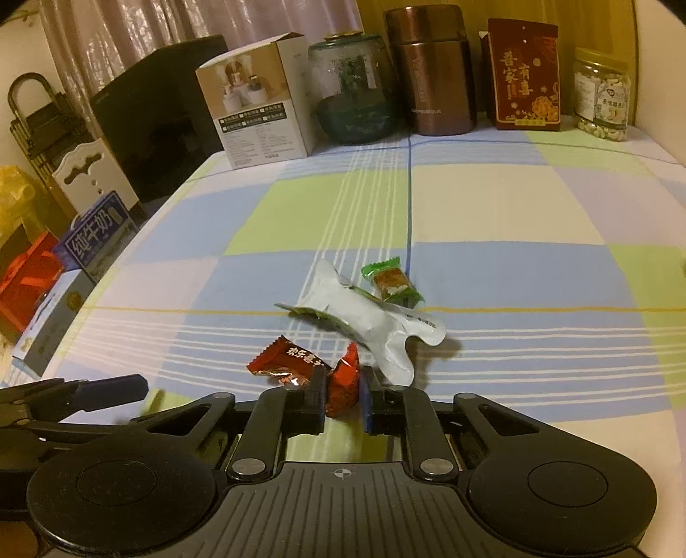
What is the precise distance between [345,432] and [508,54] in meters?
0.467

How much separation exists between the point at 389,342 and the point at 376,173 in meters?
0.245

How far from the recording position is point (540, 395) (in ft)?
0.470

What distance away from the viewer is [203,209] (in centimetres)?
39.4

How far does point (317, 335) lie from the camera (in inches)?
8.29

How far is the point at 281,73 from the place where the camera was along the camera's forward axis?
34.1 centimetres

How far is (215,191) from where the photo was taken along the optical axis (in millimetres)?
428

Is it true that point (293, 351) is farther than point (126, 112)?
No

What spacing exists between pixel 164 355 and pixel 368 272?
0.568 feet

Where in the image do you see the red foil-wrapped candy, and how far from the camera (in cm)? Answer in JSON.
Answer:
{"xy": [343, 380], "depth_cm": 13.8}

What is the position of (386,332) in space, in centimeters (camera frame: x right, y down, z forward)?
(2.5, 2.0, 17.9)

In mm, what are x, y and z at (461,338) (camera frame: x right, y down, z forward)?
(71, 25, 182)

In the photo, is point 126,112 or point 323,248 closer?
point 323,248

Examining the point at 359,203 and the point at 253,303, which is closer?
the point at 253,303

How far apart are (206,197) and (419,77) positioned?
1.122ft

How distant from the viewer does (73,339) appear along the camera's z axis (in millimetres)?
275

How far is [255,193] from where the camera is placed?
0.385 m

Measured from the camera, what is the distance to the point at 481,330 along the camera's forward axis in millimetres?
182
